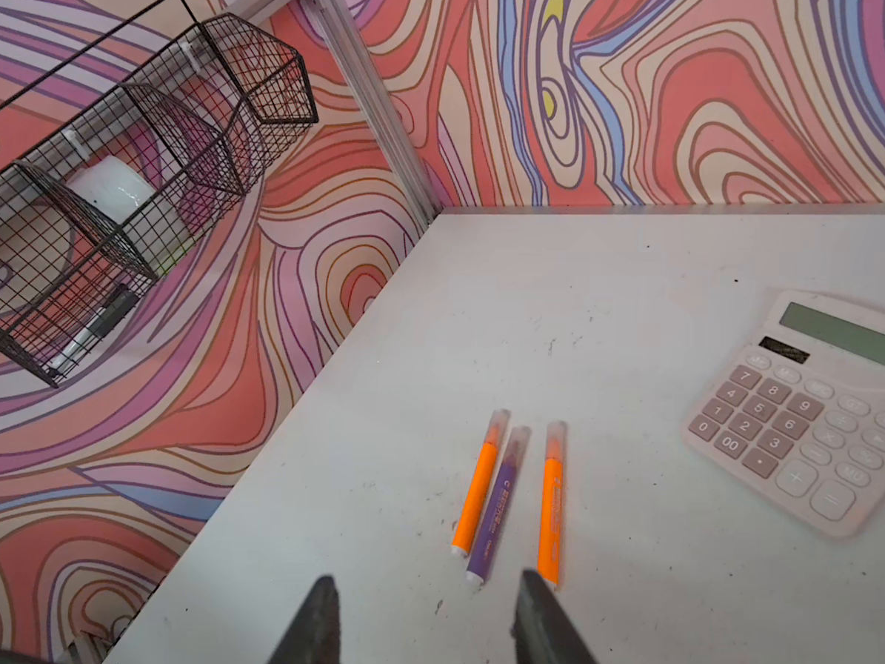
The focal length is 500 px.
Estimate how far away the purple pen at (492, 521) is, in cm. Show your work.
Actual size ~ 13.7 cm
Edges: (473, 584), (521, 426)
Size in pixels = sqrt((521 - 473)**2 + (584 - 426)**2) = 165 px
Depth = focal length * actual size / size in pixels = 500 * 13.7 / 165 = 41.5 cm
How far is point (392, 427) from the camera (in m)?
0.561
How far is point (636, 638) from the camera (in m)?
0.331
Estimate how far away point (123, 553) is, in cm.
60.0
